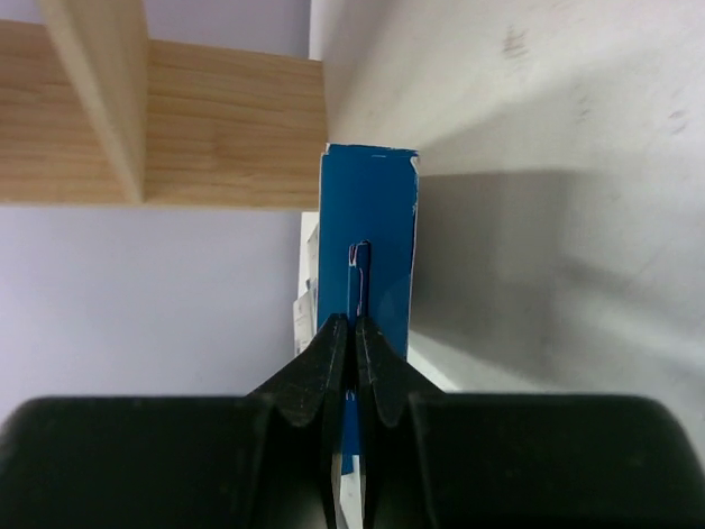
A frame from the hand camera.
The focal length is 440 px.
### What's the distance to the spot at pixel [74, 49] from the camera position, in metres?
Roughly 0.236 metres

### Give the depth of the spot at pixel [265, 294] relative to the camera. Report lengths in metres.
Roughly 0.747 metres

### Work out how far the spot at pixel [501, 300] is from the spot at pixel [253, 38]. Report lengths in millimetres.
Roughly 586 millimetres

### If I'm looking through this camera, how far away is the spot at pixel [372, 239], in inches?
Roughly 6.0 inches

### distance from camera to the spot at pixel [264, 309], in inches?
Roughly 29.6 inches

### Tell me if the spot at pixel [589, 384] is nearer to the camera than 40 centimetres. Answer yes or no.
Yes

